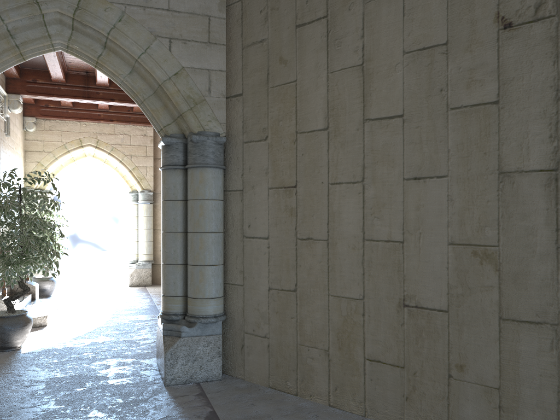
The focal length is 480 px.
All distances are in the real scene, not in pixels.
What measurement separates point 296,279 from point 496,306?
4.06 feet

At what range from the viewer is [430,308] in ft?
8.27

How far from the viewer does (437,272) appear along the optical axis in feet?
8.18

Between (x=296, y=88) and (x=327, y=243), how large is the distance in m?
1.02

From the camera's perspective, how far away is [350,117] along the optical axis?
2841mm

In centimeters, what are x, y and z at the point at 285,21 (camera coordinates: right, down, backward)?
(4, -138, -317)

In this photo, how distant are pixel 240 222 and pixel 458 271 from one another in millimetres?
1603

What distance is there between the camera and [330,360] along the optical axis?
2.95 m

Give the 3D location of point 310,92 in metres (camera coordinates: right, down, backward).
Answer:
(0.19, -0.88, -3.04)

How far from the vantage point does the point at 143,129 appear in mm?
8868

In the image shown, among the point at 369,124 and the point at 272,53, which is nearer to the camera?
the point at 369,124

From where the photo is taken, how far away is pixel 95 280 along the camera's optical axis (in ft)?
32.1

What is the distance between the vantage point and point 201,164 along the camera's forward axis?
3380 mm

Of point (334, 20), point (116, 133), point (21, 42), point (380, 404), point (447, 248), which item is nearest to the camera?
point (447, 248)

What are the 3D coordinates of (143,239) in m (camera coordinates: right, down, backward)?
(-2.51, 0.13, -8.88)

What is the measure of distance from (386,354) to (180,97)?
7.13 ft

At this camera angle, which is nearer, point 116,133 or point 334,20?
point 334,20

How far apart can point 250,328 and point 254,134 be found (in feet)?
4.47

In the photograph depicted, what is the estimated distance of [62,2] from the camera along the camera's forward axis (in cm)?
310

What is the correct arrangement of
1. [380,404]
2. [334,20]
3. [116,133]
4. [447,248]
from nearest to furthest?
[447,248] → [380,404] → [334,20] → [116,133]

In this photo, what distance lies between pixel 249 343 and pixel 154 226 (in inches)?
246

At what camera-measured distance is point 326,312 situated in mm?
2967

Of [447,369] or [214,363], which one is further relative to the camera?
[214,363]
